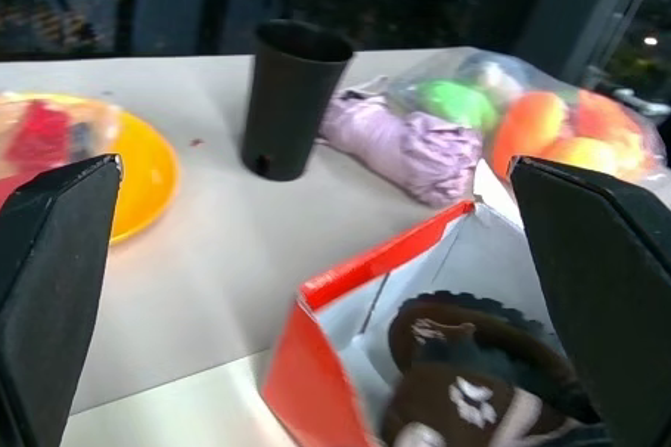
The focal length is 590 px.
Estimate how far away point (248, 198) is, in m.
0.446
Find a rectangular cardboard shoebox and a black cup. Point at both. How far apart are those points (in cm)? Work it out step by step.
Rectangular cardboard shoebox: at (331, 381), depth ≈ 25.5 cm
Black cup: at (275, 149), depth ≈ 45.5 cm
Offset in the image plane ≈ 10.4 cm
Depth offset = 45.5 - 25.5 = 20.0 cm
Distance = sqrt(offset in the image plane^2 + depth offset^2) = sqrt(10.4^2 + 20.0^2) = 22.5 cm
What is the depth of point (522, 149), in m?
0.521
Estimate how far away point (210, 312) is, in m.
0.341
